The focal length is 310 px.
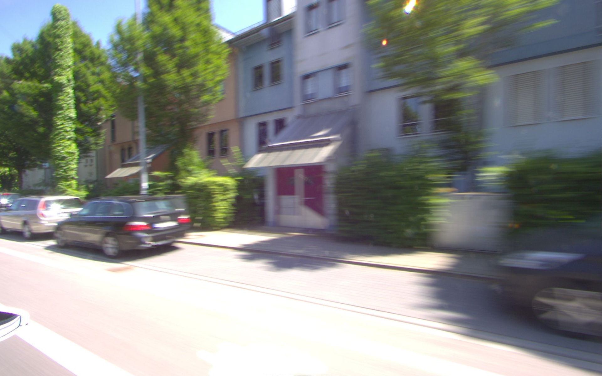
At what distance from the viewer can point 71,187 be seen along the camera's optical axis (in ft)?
59.1

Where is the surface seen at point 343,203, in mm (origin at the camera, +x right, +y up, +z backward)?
(1128, -264, -8332)

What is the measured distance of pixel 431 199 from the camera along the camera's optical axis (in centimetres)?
690

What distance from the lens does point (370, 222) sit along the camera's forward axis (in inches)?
312

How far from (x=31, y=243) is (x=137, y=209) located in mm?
5120

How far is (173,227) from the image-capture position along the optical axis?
8.15 metres

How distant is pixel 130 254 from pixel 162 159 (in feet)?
34.8

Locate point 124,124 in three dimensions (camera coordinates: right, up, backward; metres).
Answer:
(-13.89, 5.23, -24.09)

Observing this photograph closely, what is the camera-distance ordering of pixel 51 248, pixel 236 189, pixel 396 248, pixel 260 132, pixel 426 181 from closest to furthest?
pixel 426 181, pixel 396 248, pixel 51 248, pixel 236 189, pixel 260 132

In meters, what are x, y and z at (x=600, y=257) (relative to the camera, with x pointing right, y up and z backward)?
(2.99, -0.61, -3.08)

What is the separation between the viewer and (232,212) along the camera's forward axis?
11.6 meters

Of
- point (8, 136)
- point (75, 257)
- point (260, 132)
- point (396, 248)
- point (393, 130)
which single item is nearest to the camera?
point (396, 248)

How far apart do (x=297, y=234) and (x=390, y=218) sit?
11.2 feet

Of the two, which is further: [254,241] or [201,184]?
[201,184]

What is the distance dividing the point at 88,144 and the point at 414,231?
20874 millimetres

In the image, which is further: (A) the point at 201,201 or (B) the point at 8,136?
(B) the point at 8,136

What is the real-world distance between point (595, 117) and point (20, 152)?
106 ft

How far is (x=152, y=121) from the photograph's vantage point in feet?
45.3

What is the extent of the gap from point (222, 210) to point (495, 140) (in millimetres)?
9520

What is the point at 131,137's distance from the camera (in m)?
23.4

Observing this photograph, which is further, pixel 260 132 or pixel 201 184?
pixel 260 132

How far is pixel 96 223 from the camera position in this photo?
798cm

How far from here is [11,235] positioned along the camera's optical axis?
467 inches
